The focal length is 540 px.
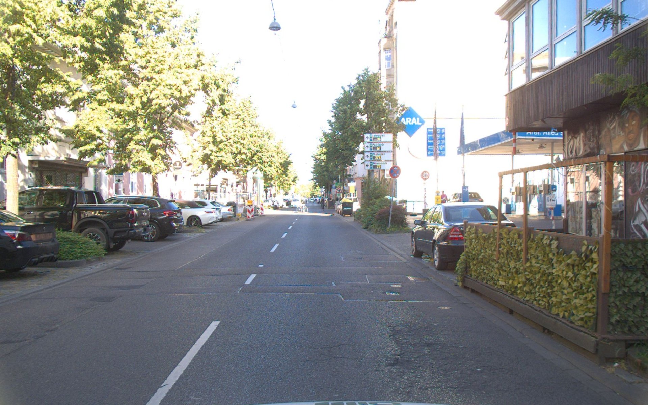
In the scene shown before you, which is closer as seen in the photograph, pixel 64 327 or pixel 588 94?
pixel 64 327

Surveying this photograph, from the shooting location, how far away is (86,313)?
25.1ft

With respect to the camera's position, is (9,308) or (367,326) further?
(9,308)

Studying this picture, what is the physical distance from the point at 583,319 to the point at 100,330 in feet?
17.8

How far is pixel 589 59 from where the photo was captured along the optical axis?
41.1 feet

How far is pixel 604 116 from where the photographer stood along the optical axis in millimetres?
14139

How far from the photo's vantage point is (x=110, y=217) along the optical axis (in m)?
15.3

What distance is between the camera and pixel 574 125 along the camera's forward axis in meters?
15.9

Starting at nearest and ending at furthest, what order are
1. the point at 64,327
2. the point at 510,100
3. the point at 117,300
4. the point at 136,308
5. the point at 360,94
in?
the point at 64,327
the point at 136,308
the point at 117,300
the point at 510,100
the point at 360,94

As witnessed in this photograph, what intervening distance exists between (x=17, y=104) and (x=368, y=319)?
1124 cm

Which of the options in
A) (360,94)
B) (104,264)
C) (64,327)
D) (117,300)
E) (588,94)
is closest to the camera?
(64,327)

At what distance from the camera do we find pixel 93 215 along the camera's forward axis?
50.1ft

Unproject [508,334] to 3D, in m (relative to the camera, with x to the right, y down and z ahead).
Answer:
(2.10, 1.52, 6.39)

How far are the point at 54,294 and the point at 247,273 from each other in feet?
11.8

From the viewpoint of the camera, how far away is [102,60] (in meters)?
14.1

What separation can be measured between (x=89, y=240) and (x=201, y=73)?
413 inches

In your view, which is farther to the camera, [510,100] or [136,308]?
[510,100]

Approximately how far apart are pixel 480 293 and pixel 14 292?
26.2 ft

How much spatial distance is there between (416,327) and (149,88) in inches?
751

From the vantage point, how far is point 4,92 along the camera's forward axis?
1352cm

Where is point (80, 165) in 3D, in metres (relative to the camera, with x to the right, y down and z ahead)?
(-11.61, -1.49, 25.45)

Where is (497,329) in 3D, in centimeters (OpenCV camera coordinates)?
(207, 153, 670)

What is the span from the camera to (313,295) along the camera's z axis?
28.8 ft
